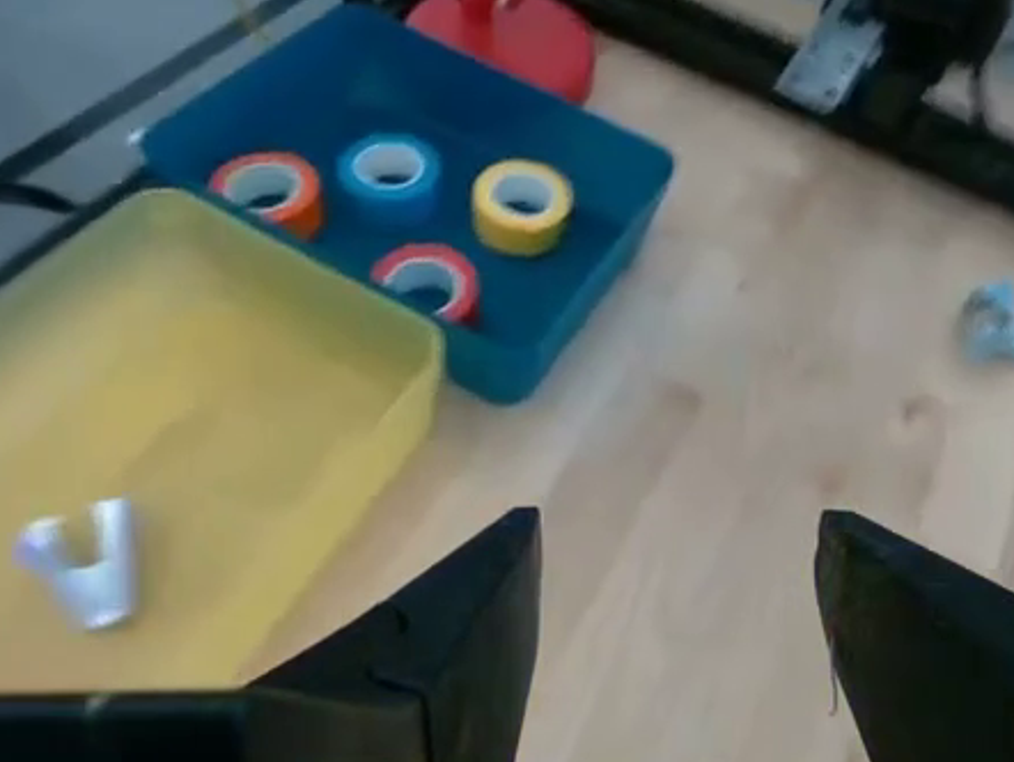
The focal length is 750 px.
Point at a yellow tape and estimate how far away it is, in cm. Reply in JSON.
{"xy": [519, 191], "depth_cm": 47.6}
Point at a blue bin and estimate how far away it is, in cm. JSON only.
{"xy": [356, 81], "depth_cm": 51.4}
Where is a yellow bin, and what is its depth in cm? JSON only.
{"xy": [182, 375], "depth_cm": 40.0}
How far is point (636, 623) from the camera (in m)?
0.365
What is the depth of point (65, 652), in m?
0.321
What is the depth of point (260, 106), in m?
0.456
